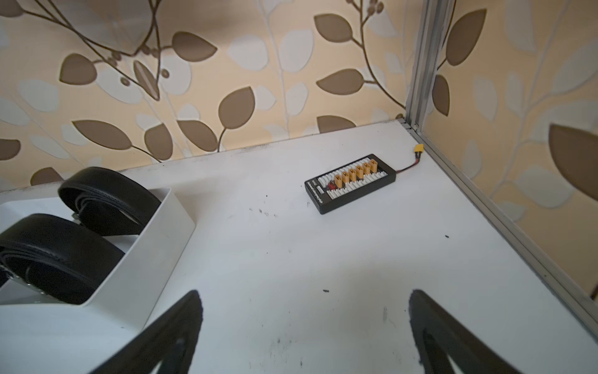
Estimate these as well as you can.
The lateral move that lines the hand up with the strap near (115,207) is 0.230m to the left.
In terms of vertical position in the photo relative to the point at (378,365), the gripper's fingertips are further up.
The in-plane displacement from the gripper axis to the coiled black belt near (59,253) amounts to 0.232m to the left and 0.056m down.
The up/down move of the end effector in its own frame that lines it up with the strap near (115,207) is 0.050m down.
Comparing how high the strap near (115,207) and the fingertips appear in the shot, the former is higher.
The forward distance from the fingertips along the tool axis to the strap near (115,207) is 0.154m.
